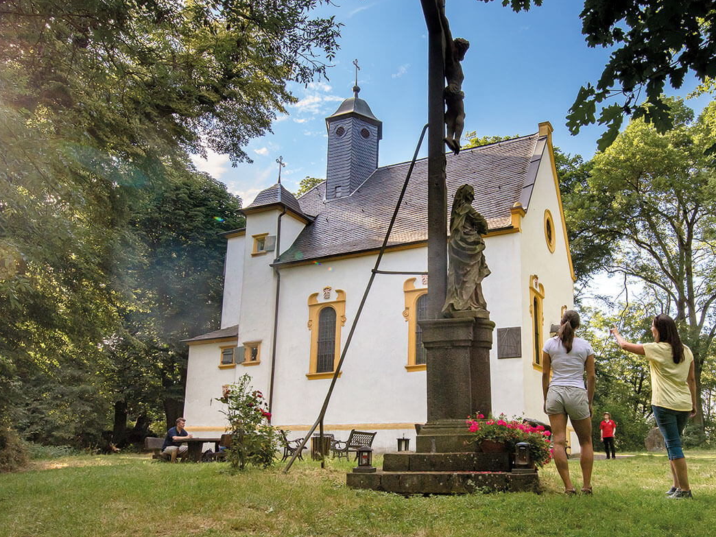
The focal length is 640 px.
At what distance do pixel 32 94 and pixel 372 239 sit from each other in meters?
12.4

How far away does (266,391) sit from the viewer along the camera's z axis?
20.6 meters

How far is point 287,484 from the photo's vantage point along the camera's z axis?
7329 millimetres

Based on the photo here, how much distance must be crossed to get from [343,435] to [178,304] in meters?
15.2

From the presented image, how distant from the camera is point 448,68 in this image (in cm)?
938

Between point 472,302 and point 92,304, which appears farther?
point 92,304

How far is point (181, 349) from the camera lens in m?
30.7

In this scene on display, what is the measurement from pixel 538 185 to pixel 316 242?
767 centimetres

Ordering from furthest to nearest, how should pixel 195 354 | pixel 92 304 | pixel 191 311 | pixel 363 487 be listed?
pixel 191 311
pixel 195 354
pixel 92 304
pixel 363 487

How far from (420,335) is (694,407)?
336cm

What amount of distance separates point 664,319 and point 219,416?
60.4ft

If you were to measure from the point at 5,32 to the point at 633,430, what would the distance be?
24.9 meters

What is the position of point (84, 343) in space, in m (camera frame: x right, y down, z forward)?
(-6.00, 1.67, 15.16)

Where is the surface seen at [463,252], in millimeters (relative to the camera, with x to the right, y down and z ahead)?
(1420, -211, 8346)

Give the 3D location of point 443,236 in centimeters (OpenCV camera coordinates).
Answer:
(116, -42, 847)

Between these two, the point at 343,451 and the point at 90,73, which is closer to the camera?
the point at 90,73

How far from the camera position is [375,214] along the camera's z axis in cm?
2167

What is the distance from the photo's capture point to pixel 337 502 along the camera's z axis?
19.7 ft

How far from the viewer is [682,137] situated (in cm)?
2328

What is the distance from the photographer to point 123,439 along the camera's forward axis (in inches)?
1203

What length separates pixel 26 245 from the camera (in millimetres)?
9985

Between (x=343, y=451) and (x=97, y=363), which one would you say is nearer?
(x=343, y=451)

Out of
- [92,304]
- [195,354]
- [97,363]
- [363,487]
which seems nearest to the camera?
[363,487]
